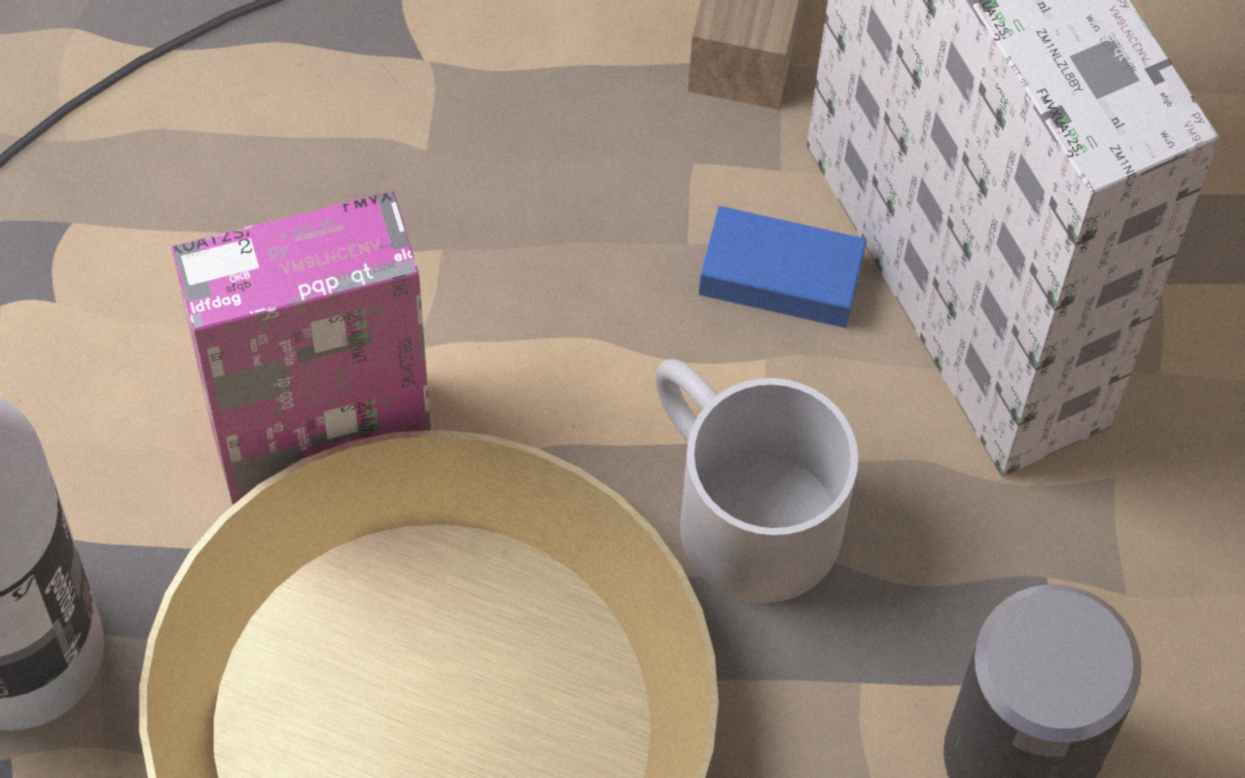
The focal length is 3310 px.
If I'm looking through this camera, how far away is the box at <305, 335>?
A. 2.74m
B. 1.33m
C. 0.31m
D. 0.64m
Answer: B
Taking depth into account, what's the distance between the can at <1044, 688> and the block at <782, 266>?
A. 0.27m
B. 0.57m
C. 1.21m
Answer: A
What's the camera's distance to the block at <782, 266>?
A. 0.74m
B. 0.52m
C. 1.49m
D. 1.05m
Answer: C
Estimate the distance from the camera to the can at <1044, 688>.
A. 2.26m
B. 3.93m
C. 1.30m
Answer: C
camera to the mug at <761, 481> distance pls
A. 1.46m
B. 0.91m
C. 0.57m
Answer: A
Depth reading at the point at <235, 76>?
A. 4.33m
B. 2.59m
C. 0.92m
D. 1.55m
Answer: D
